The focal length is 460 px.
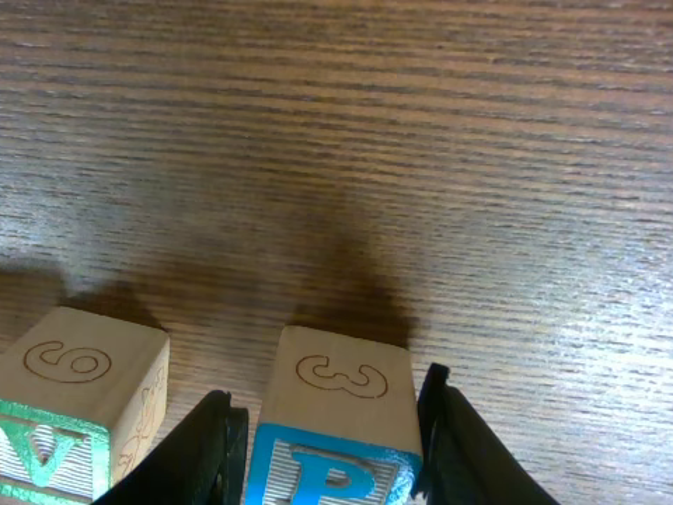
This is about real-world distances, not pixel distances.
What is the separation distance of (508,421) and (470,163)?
6.7 centimetres

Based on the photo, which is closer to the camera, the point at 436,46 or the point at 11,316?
the point at 436,46

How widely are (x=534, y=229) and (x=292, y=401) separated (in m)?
0.058

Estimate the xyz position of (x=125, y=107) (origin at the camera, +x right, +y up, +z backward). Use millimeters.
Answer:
(-42, 29, -87)

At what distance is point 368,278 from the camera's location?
0.100 m

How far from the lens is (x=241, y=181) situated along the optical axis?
3.62 inches

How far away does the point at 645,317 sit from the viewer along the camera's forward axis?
10.1cm

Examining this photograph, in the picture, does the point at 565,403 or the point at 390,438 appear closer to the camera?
the point at 390,438

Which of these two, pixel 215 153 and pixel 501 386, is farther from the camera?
pixel 501 386

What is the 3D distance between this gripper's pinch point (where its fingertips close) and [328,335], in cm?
1.8

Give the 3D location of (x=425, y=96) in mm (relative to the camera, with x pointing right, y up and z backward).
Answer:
(16, 28, -84)

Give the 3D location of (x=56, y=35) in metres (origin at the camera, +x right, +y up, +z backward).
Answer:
(-0.053, 0.041, -0.082)

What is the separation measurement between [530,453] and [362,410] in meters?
0.062

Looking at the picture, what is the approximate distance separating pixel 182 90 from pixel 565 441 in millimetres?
121

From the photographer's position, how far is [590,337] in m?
0.104

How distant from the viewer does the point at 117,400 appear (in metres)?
0.087

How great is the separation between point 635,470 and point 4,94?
170mm

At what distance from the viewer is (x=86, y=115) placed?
88 mm

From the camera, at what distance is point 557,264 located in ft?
0.317

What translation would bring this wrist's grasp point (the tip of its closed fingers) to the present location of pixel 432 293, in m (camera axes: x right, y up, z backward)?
(0.028, 0.026, -0.006)

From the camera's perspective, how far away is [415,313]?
0.103 meters

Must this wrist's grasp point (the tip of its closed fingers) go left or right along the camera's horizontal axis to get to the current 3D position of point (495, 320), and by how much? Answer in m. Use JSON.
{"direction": "right", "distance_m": 0.042}

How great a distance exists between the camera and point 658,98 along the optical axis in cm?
8.2

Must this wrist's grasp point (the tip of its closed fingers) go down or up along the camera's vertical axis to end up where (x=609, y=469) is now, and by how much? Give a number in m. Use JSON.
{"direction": "down", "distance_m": 0.021}

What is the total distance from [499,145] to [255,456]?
69 mm
